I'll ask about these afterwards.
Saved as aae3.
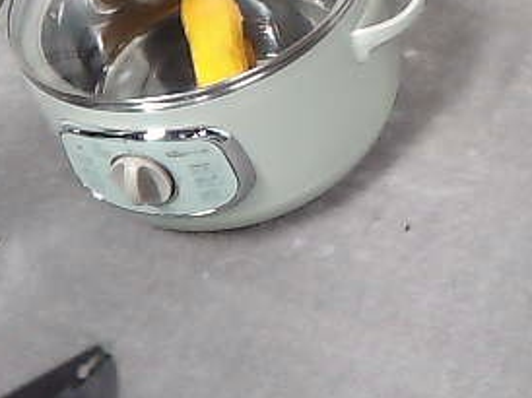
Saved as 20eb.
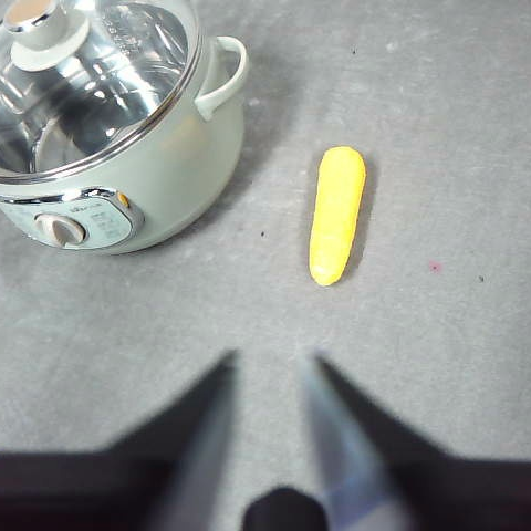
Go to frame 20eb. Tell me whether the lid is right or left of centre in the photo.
left
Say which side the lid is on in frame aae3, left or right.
left
